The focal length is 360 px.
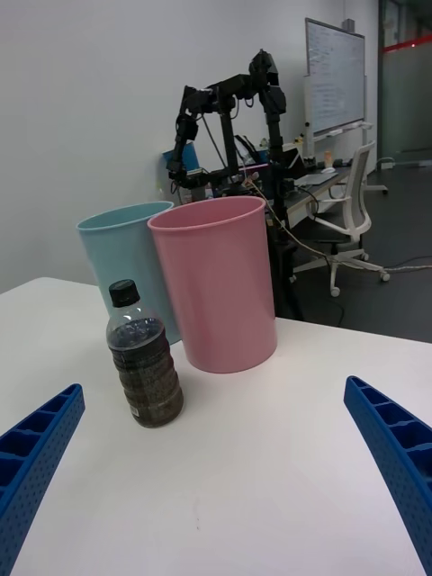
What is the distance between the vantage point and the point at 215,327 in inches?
18.82

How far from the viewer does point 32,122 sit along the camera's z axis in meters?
1.526

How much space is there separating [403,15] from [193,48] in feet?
15.018

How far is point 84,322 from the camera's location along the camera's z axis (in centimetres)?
75.1

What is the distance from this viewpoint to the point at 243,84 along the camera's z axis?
2.964ft

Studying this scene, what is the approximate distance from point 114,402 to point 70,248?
4.636 ft

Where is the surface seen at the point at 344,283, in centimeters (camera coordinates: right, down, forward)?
(94.2, -4.9, 252.3)

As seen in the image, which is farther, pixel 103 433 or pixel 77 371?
pixel 77 371

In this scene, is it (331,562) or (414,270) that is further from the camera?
(414,270)

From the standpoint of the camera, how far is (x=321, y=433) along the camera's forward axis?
0.387m

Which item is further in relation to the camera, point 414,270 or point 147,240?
point 414,270

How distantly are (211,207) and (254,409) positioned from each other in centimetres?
31.0

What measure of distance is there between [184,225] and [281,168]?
519 mm

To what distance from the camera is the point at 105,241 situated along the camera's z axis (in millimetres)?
524

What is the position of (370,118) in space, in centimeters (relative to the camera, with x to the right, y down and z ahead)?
(235.0, -256.8, 520.0)

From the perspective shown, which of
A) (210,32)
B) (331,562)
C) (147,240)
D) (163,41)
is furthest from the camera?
(210,32)

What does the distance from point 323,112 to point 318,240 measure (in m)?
1.744

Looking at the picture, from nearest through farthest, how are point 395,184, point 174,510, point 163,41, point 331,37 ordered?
1. point 174,510
2. point 163,41
3. point 331,37
4. point 395,184

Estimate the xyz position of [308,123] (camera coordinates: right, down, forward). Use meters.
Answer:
(0.852, -1.487, 3.120)

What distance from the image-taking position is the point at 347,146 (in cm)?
421.8

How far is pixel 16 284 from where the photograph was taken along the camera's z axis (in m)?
1.563

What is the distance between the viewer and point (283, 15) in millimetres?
3041

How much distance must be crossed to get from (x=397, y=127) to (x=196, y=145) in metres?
4.748
